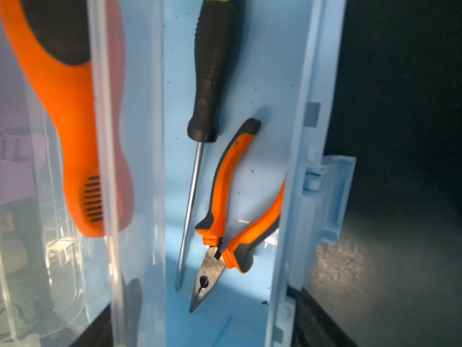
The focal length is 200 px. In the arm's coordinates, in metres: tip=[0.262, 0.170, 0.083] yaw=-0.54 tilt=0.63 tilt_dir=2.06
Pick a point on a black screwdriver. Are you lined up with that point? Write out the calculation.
Black screwdriver: pixel (207, 77)
Where the gripper would land if lowered vertically: (250, 240)
Offset right in the picture: about -0.031 m
Offset up in the picture: about 0.106 m
Picture right, in the arm's axes = (cos(yaw), sin(yaw)) = (cos(-0.54), sin(-0.54)) = (0.858, -0.514)
Picture up, in the arm's axes = (-sin(yaw), cos(yaw)) = (0.514, 0.858)
Move = offset right * picture right + offset up * picture up = -0.031 * (0.858, -0.514) + 0.106 * (0.514, 0.858) = (0.028, 0.107) m
New position = tip + move = (0.262, 0.170) + (0.028, 0.107) = (0.290, 0.277) m
Length of the move = sqrt(0.028^2 + 0.107^2) = 0.111 m
Lined up (within 0.02 m)? 0.111 >= 0.02, so no
